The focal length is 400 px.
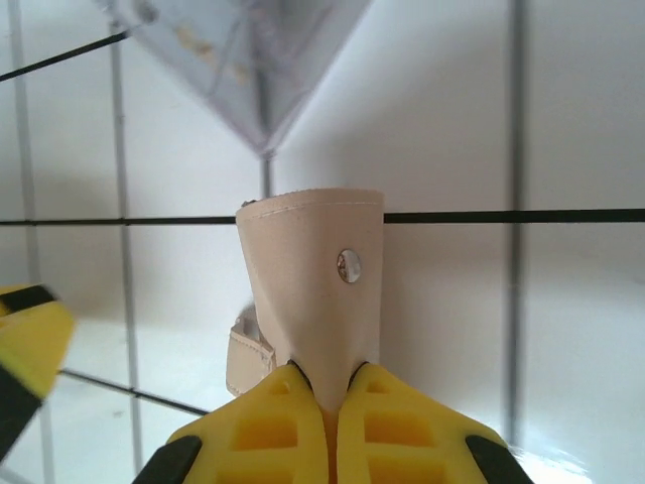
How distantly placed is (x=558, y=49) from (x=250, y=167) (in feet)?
0.40

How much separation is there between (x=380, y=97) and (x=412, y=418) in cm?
11.8

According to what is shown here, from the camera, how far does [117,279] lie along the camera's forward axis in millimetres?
231

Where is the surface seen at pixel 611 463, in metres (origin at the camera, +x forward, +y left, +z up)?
(0.124, -0.090, -0.068)

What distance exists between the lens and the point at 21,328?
0.16 meters

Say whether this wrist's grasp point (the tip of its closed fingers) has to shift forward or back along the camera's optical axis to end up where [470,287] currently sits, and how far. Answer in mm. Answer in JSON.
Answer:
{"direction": "forward", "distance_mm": 47}

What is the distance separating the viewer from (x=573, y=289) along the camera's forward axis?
0.409ft

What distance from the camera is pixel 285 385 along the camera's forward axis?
0.08 m

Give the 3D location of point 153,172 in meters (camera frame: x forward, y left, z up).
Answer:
(0.210, 0.089, 0.039)

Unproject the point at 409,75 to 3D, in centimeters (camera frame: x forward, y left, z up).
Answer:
(14.4, -3.2, 6.2)

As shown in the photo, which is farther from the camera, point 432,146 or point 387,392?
point 432,146

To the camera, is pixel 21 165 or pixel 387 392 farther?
pixel 21 165

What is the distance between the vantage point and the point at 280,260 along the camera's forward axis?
8.2 centimetres

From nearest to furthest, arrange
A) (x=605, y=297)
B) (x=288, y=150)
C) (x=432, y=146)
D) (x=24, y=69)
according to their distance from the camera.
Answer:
(x=605, y=297)
(x=432, y=146)
(x=288, y=150)
(x=24, y=69)

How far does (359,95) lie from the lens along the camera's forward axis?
15.3cm

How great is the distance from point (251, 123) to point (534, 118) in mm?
110

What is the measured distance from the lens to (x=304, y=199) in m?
0.08

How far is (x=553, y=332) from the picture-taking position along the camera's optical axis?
0.420 ft

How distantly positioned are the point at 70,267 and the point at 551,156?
0.27m

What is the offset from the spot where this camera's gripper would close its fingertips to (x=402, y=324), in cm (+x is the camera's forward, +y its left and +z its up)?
(5.9, -2.9, 0.5)

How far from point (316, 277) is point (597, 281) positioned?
96mm

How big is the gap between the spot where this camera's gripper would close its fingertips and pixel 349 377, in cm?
1.3

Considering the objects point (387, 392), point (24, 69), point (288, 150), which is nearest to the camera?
point (387, 392)

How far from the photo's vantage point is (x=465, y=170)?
13.7 centimetres

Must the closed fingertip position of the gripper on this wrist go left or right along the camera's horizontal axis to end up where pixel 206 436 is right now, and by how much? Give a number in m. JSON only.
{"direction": "left", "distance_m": 0.021}

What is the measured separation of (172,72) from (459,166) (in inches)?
5.81
